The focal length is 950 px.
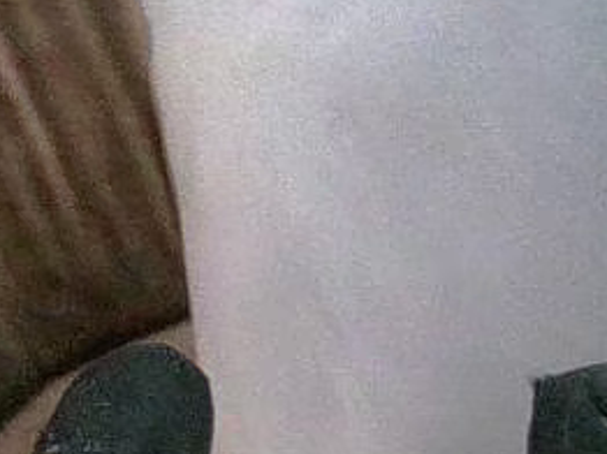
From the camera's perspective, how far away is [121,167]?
0.704 m

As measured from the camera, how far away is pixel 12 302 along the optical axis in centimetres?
69.3

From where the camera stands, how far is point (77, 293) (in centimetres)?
71.9

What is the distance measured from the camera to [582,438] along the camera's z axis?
8.6cm

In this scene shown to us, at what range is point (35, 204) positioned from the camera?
68.4 cm

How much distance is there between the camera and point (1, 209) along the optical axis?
0.673 metres

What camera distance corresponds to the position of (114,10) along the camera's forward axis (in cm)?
68.9

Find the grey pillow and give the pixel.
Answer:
(508, 299)
